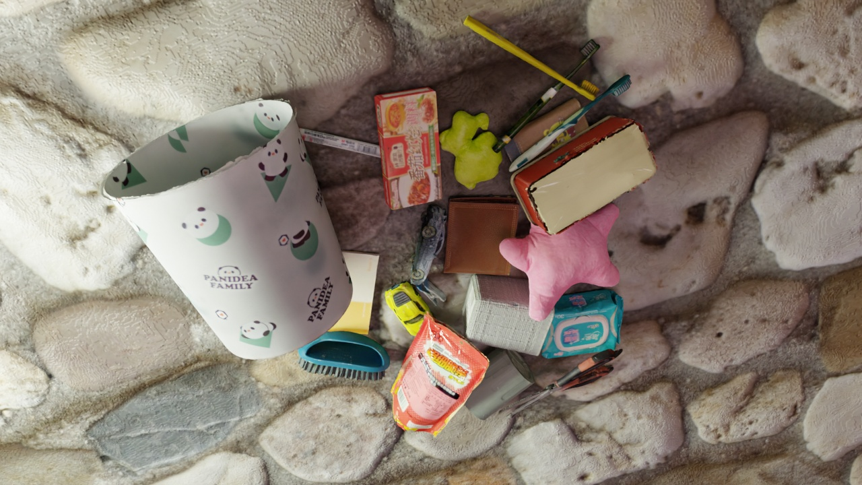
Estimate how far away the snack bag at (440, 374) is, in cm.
95.6
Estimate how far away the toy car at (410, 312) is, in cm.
94.4
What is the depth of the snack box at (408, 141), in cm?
80.9
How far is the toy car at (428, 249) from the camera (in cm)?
87.7
